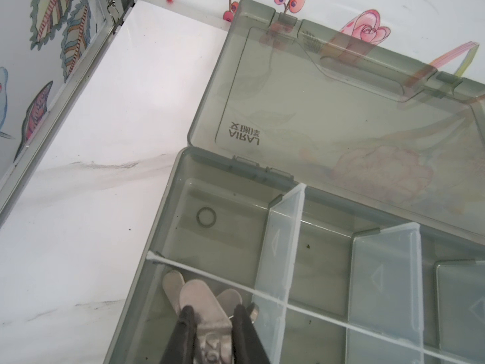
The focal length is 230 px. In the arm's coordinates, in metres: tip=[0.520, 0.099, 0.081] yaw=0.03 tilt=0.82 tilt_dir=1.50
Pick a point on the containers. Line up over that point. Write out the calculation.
Containers: pixel (226, 239)
Where the gripper would land: (213, 321)
Error right in the image ≈ 0.018 m
Error up in the image ≈ 0.042 m
Image right, in the arm's axes = (cos(yaw), sin(yaw)) = (cos(0.03), sin(0.03)) = (1.000, 0.030)
Image up, in the arm's axes = (-sin(yaw), cos(yaw)) = (-0.030, 1.000)
Move = error right × image right + error up × image up = 0.018 × (1.000, 0.030) + 0.042 × (-0.030, 1.000) = (0.017, 0.043) m
New position = tip + move = (0.520, 0.099) + (0.017, 0.043) = (0.537, 0.142) m
Distance to move = √(0.017² + 0.043²) = 0.046 m
Lined up before the move (within 0.02 m)? 0.046 ≥ 0.02, so no
